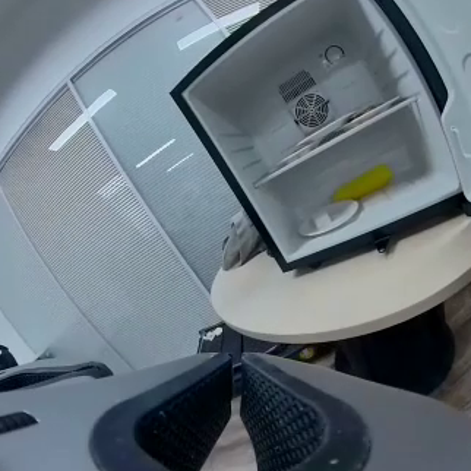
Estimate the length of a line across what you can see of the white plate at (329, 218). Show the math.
True span ≈ 15.3 cm
Edges: (298, 231), (358, 205)
Apparent span = √((358 − 298)² + (231 − 205)²) = 65 px
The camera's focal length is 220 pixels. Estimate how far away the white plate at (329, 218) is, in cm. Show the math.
Depth = focal length × true span ÷ apparent span = 220 × 15.3 ÷ 65 = 51.8 cm
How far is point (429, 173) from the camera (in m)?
0.373
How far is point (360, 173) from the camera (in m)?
0.505
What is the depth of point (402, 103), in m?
0.298
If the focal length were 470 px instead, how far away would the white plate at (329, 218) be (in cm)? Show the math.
Depth = focal length × true span ÷ apparent span = 470 × 15.3 ÷ 65 = 110.6 cm
